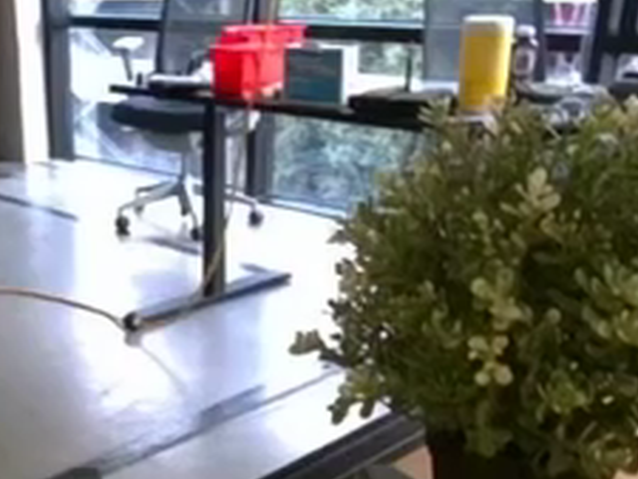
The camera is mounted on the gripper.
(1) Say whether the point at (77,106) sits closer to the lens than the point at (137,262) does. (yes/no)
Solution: No
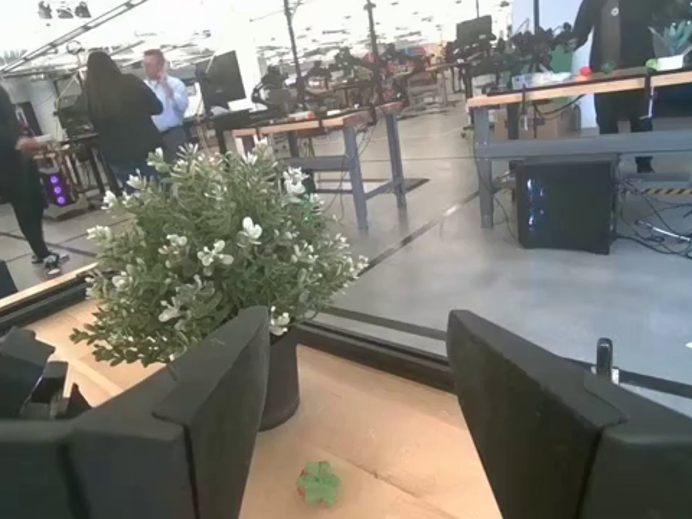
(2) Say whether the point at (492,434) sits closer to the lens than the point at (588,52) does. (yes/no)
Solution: Yes
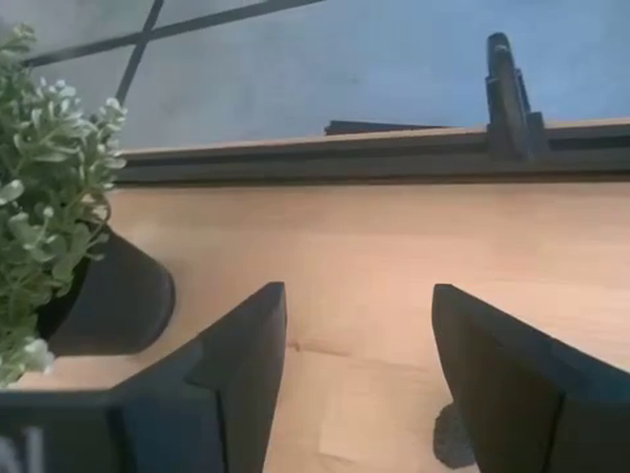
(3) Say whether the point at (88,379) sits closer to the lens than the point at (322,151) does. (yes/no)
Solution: No
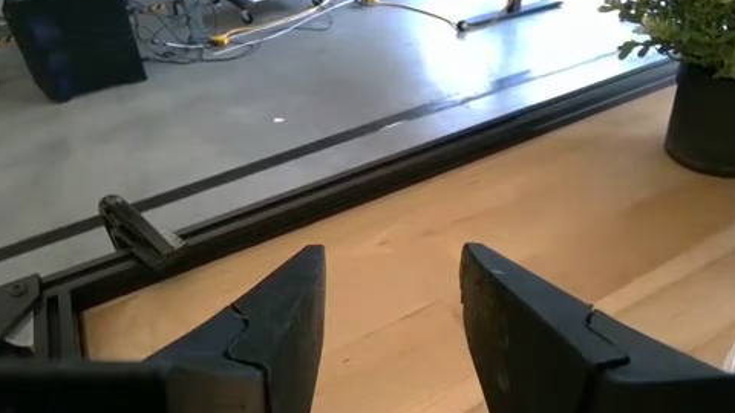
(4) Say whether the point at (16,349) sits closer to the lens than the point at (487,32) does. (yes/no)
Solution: Yes
